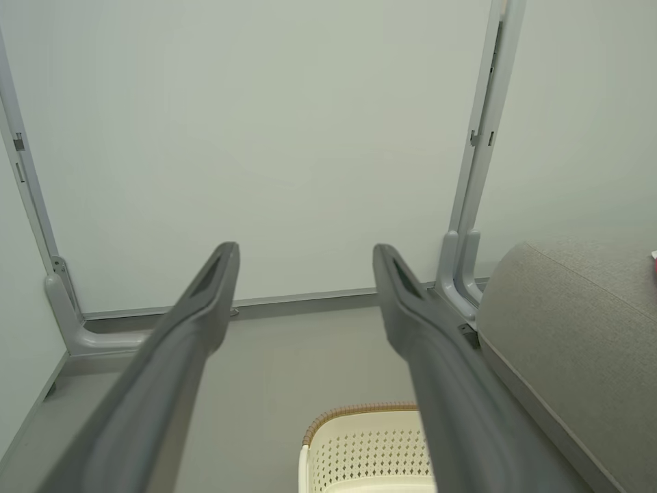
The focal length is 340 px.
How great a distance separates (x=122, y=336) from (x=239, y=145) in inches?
18.90

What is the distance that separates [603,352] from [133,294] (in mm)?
887

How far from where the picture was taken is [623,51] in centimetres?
82.4

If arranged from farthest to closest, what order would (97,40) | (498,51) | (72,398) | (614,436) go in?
1. (498,51)
2. (72,398)
3. (97,40)
4. (614,436)

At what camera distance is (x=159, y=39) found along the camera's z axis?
0.56 metres

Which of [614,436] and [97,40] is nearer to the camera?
[614,436]

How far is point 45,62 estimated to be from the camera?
0.53m

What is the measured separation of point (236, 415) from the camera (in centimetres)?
64.4

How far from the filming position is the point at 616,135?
926 millimetres

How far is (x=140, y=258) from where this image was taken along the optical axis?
0.73 metres

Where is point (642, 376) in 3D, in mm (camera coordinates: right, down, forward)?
(392, 162, 438)

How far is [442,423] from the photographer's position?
0.07 meters

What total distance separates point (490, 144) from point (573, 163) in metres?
0.27

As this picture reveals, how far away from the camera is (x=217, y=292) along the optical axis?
8.6 centimetres

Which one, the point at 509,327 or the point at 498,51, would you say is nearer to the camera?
the point at 509,327

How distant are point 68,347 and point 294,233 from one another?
0.54 meters

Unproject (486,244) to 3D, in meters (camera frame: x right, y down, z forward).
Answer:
(0.439, -0.006, 0.973)

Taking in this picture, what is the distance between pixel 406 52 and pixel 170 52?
473mm

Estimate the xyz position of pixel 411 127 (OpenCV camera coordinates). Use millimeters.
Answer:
(189, -272, 773)

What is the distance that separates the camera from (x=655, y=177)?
102.5 cm

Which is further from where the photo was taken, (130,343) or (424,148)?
(424,148)

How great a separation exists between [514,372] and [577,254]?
23.9cm

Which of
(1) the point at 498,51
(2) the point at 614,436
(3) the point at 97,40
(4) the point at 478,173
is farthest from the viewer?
(4) the point at 478,173
